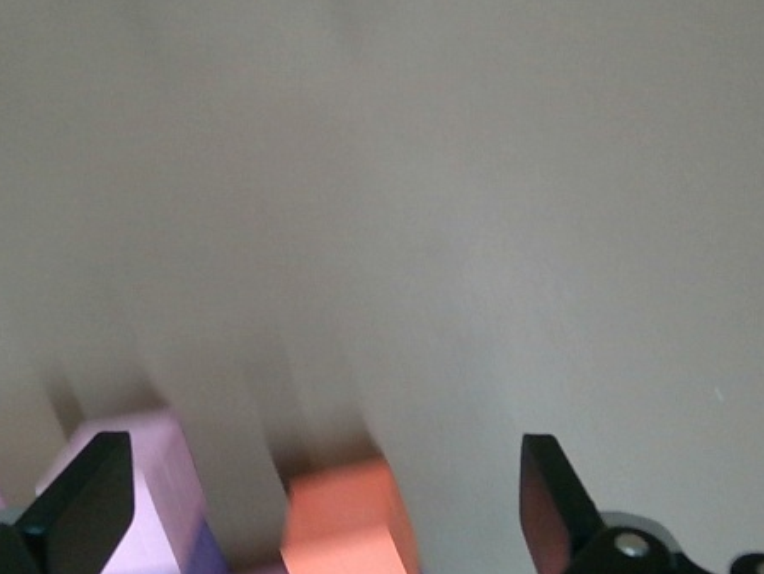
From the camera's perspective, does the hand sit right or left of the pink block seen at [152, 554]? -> right
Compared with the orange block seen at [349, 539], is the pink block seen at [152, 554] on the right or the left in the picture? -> left
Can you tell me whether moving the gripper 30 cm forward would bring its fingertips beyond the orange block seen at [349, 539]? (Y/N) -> Y
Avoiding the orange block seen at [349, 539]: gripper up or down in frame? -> up
